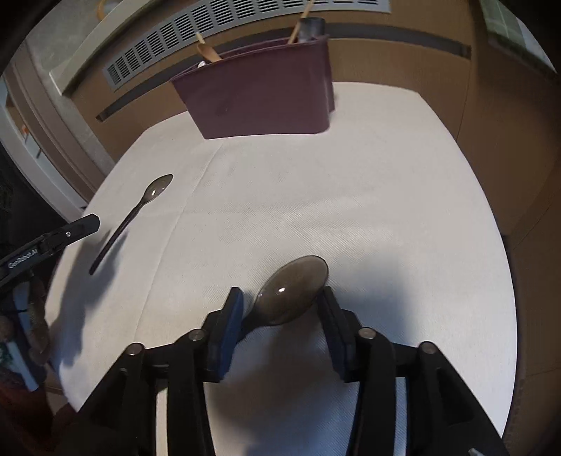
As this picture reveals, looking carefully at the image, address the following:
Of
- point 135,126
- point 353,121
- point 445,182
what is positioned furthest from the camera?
point 135,126

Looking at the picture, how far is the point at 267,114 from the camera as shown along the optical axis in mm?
213

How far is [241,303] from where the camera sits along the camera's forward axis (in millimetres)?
114

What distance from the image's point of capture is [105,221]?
23.6cm

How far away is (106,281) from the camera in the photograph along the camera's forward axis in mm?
173

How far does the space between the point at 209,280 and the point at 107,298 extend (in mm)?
129

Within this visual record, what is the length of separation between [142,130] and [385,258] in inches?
23.39

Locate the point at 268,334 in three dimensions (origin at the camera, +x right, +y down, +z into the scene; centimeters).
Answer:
(-0.7, 5.7, 11.8)

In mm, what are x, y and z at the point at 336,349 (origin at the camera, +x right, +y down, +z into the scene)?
(23, 45, 77)

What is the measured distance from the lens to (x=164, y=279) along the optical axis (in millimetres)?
157

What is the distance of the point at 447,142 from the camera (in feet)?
0.555

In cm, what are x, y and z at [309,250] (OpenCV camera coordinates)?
(2.0, 0.9, 14.2)

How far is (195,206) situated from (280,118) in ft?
0.436

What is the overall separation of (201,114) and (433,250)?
0.955 feet

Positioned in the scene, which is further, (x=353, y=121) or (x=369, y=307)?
(x=353, y=121)

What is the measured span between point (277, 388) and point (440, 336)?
10.0 centimetres

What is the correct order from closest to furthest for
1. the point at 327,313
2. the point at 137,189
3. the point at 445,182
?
the point at 327,313, the point at 445,182, the point at 137,189

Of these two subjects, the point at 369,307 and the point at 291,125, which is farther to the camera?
the point at 291,125

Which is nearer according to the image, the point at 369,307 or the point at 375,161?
the point at 369,307

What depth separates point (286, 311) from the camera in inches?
4.30

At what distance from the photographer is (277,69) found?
0.161 metres

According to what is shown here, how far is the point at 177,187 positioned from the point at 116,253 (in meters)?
0.105

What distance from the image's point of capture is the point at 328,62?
180 mm
